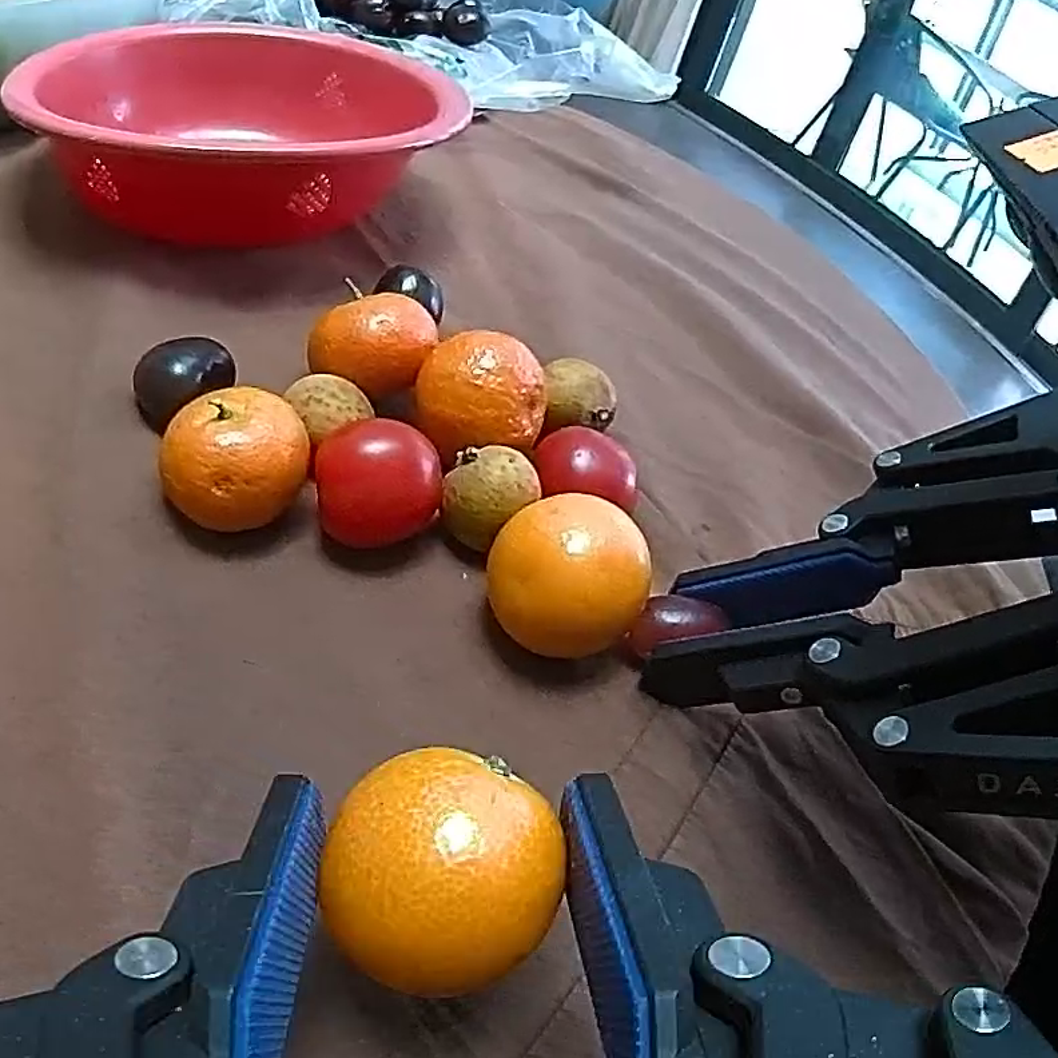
**Question:** The red tomato seen at (380, 472) width? No need to be exact.
**Answer:** 3 centimetres.

